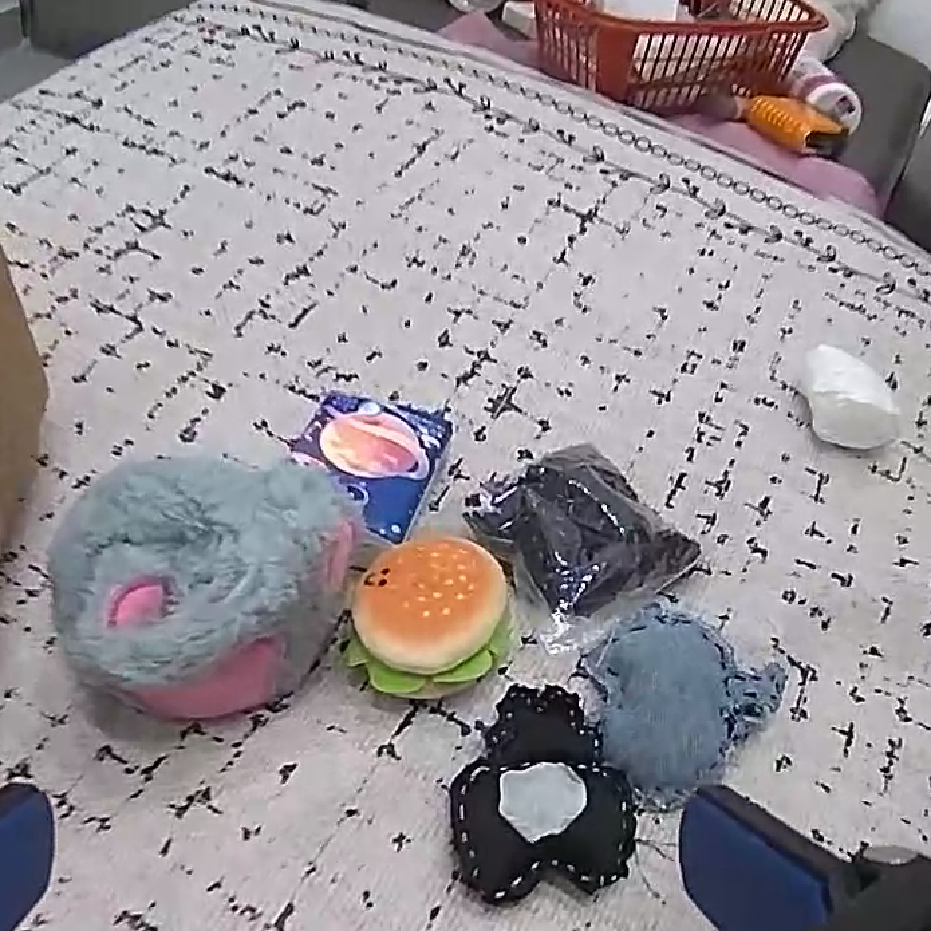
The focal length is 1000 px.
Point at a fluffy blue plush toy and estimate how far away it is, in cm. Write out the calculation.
Pixel: (196, 572)
Edge pixels: (51, 588), (342, 588)
Size in the image = 342 - 51 = 291 px
Actual size ~ 8.6 cm
Distance from the camera = focal length * actual size / size in the image = 1000 * 8.6 / 291 = 29.6 cm
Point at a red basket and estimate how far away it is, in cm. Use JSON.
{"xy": [650, 64], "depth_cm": 57.9}
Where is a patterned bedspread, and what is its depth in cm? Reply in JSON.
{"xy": [271, 202], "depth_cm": 47.5}
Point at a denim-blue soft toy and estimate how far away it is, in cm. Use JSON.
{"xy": [681, 699], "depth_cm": 30.0}
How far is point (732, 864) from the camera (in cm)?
11.7
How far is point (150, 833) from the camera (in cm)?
28.2
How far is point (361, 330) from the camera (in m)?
0.43
